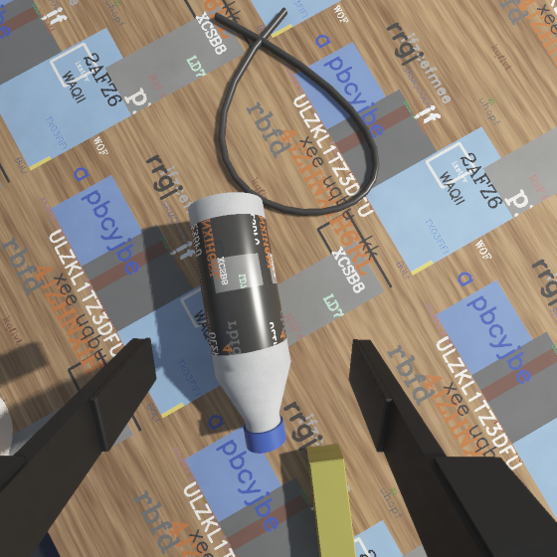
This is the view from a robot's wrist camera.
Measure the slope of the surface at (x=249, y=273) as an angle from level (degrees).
24 deg
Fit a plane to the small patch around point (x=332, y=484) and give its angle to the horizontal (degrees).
0 deg
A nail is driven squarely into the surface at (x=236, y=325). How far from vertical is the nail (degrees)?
5 deg
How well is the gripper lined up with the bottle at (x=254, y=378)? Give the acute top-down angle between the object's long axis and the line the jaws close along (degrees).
79 deg
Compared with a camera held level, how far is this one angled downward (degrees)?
88 deg
